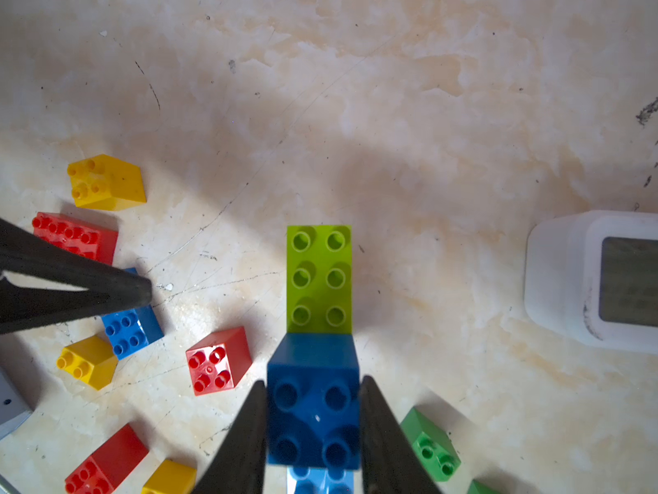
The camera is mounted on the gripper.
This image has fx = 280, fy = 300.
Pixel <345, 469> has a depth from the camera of 0.089 m.
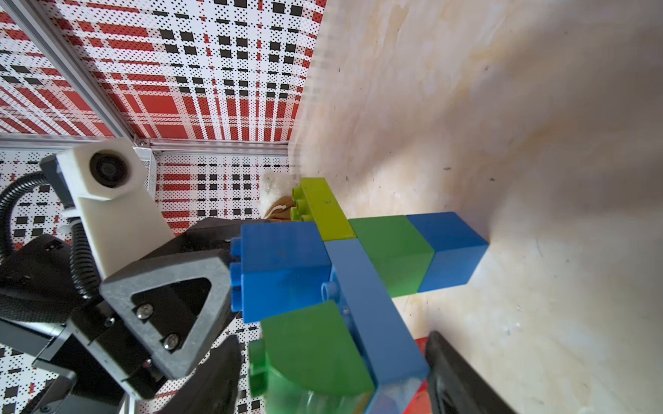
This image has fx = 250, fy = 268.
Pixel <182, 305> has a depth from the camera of 0.147 m.
